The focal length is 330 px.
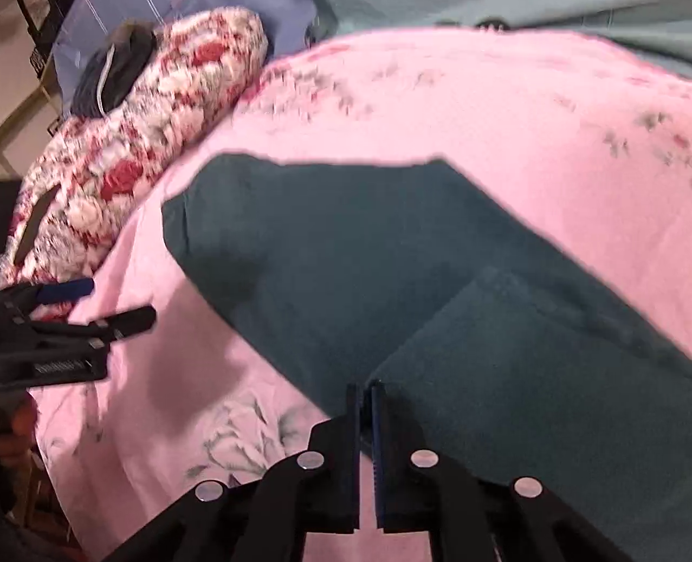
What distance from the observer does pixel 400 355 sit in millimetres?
168

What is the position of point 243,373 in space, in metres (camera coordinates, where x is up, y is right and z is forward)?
(-0.058, -0.066, 0.203)

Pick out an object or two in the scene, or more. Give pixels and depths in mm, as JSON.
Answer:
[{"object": "pants", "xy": [561, 433], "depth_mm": 118}]

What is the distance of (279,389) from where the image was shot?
0.187 metres

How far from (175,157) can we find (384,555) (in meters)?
0.600

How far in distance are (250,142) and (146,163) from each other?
19.5cm

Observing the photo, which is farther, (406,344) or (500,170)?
(500,170)

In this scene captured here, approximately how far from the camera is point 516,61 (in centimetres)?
32.7

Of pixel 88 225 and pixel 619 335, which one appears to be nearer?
pixel 619 335

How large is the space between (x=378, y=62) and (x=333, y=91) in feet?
0.310

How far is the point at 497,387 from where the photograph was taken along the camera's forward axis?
0.465 feet

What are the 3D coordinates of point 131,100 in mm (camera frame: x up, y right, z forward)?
(325, -380, 439)

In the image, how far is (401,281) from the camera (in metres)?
0.198

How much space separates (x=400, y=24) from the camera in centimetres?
46.8

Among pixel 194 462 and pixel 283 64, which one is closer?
pixel 194 462

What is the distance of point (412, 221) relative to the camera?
22.3cm

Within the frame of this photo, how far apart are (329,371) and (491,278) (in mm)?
105

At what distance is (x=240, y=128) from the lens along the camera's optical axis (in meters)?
0.451
